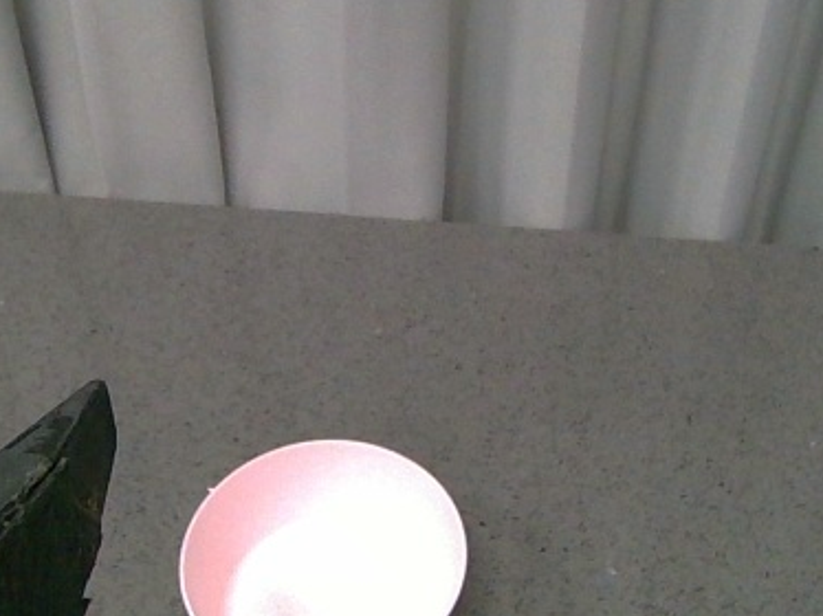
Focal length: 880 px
Operator: Please say if the bowl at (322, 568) is on the left or right of the tool.
Robot: Left
Operator: How far ahead of the fingertips is the bowl, measured along the gripper's pointing direction?
Robot: Approx. 19.9 centimetres
